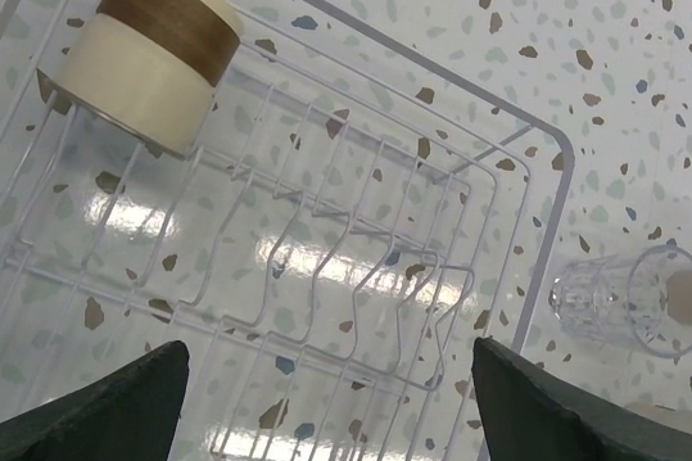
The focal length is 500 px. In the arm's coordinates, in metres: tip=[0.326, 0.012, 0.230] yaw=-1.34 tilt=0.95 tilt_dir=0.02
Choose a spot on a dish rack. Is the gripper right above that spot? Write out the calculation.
Dish rack: at (352, 225)
Where the gripper would land: (253, 318)
Error right in the picture ≈ 0.072 m
Error up in the picture ≈ 0.069 m
Picture right, in the arm's axes = (cos(yaw), sin(yaw)) = (cos(-1.34), sin(-1.34)) = (0.229, -0.973)
Picture up, in the arm's axes = (-sin(yaw), cos(yaw)) = (0.973, 0.229)
Move = error right * picture right + error up * picture up = 0.072 * (0.229, -0.973) + 0.069 * (0.973, 0.229) = (0.084, -0.054) m
Goal = tip + move = (0.326, 0.012) + (0.084, -0.054) = (0.410, -0.042) m
Distance to move = sqrt(0.084^2 + (-0.054)^2) = 0.100 m
Lined up (within 0.02 m)? 0.100 >= 0.02, so no
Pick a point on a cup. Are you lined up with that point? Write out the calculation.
Cup: at (609, 299)
Where the gripper would land: (253, 318)
Error right in the picture ≈ 0.258 m
Error up in the picture ≈ 0.014 m
Picture right, in the arm's axes = (cos(yaw), sin(yaw)) = (cos(-1.34), sin(-1.34)) = (0.229, -0.973)
Picture up, in the arm's axes = (-sin(yaw), cos(yaw)) = (0.973, 0.229)
Move = error right * picture right + error up * picture up = 0.258 * (0.229, -0.973) + 0.014 * (0.973, 0.229) = (0.073, -0.248) m
Goal = tip + move = (0.326, 0.012) + (0.073, -0.248) = (0.399, -0.236) m
Distance to move = sqrt(0.073^2 + (-0.248)^2) = 0.259 m
Lined up (within 0.02 m)? 0.259 >= 0.02, so no
